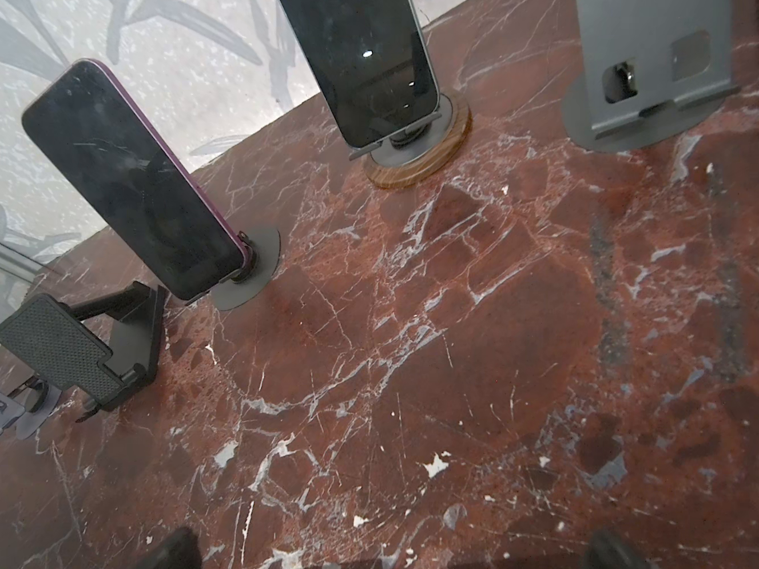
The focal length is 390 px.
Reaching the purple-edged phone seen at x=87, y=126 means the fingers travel 19.0 cm left, 8.3 cm up and 21.7 cm forward.
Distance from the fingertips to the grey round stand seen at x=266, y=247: 30.6 cm.
